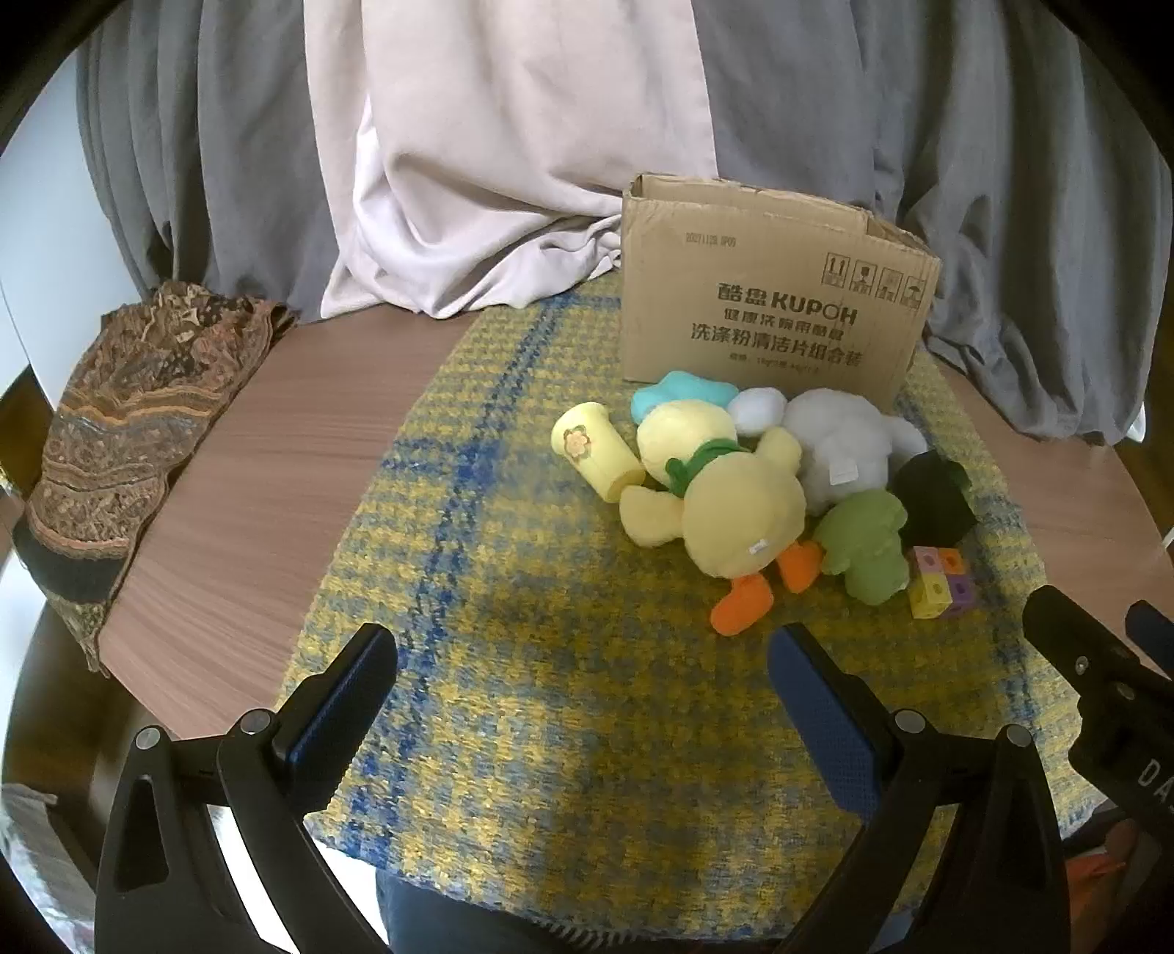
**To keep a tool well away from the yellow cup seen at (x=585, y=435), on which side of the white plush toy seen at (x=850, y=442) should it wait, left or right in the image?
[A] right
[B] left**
A

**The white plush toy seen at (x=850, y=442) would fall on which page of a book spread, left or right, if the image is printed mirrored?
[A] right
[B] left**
B

